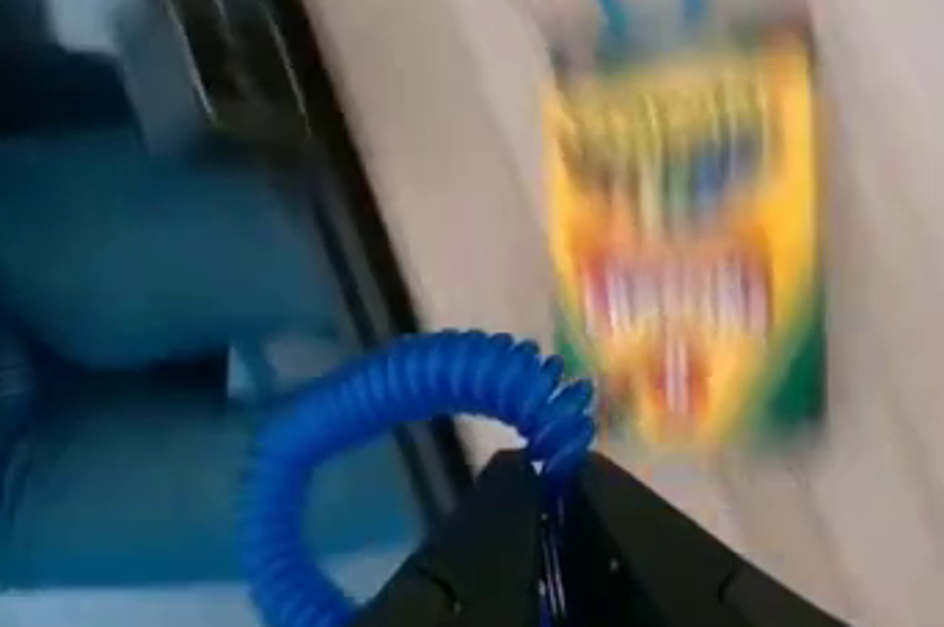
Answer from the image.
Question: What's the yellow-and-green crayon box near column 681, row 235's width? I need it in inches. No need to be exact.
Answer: 3 in

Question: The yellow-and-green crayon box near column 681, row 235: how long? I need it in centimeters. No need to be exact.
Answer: 11 cm

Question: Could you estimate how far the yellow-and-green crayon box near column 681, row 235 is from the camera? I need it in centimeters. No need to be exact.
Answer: 24 cm

